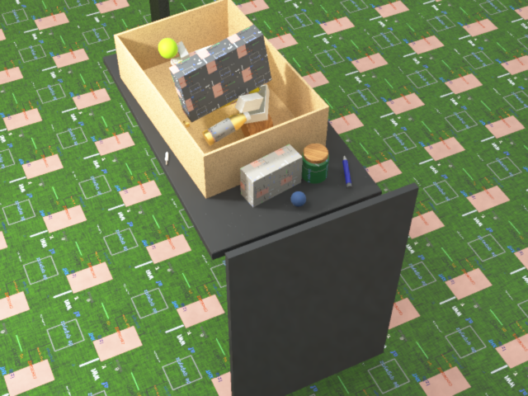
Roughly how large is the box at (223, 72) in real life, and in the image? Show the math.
Actual size ≈ 28.0 cm
Endpoints: (178, 96), (265, 50)
Apparent size = sqrt((265 - 178)^2 + (96 - 50)^2) = 98 px
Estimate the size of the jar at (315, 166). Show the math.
Actual size ≈ 11.4 cm
Endpoints: (315, 143), (315, 183)
Apparent size = 183 - 143 = 40 px
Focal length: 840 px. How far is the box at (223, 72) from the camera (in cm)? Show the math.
Depth = focal length * actual size / apparent size = 840 * 28.0 / 98 = 240.0 cm
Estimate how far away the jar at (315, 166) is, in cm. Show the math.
Depth = focal length * actual size / apparent size = 840 * 11.4 / 40 = 239.4 cm
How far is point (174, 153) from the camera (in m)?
2.499
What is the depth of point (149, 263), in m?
3.084
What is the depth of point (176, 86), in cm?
234.5
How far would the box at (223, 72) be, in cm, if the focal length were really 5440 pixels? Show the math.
Depth = focal length * actual size / apparent size = 5440 * 28.0 / 98 = 1554.3 cm
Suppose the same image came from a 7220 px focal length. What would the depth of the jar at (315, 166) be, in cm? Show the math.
Depth = focal length * actual size / apparent size = 7220 * 11.4 / 40 = 2057.7 cm
